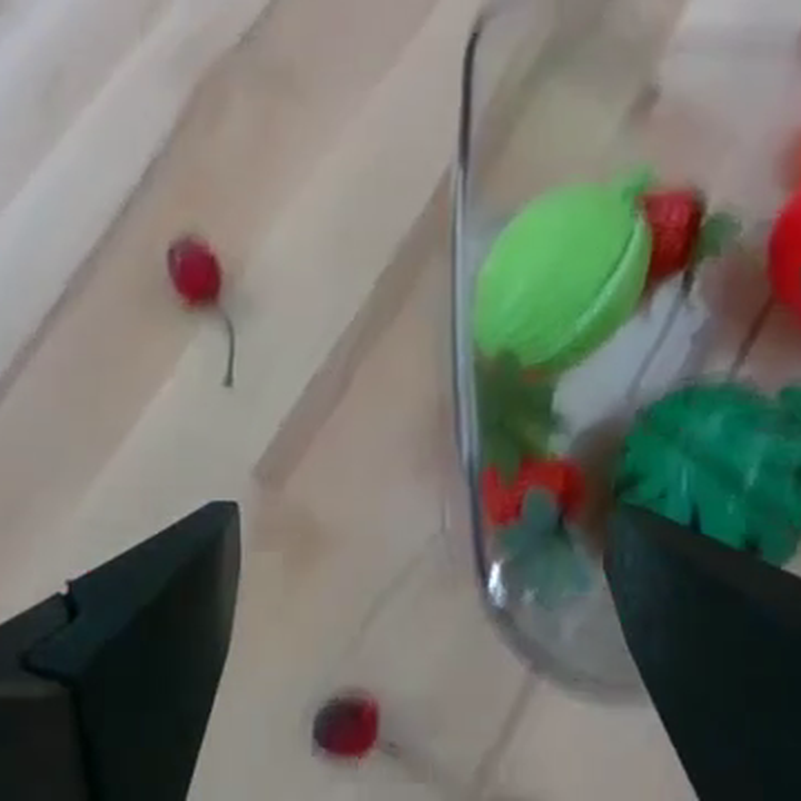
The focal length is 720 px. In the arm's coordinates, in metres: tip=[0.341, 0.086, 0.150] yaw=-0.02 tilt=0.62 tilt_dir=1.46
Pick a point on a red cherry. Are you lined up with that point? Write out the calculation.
Red cherry: at (345, 722)
Spot straight below the gripper: (364, 575)
Gap right in the image: about -0.006 m
Gap up in the image: about -0.045 m
Image right, in the arm's axes = (cos(yaw), sin(yaw)) = (cos(-0.02), sin(-0.02)) = (1.000, -0.020)
Image up, in the arm's axes = (-sin(yaw), cos(yaw)) = (0.020, 1.000)
Move = gap right * image right + gap up * image up = -0.006 * (1.000, -0.020) + (-0.045) * (0.020, 1.000) = (-0.007, -0.045) m
Goal = tip + move = (0.341, 0.086) + (-0.007, -0.045) = (0.334, 0.041) m
Length of the move = sqrt((-0.007)^2 + (-0.045)^2) = 0.046 m
Lined up (within 0.02 m)? 0.046 >= 0.02, so no
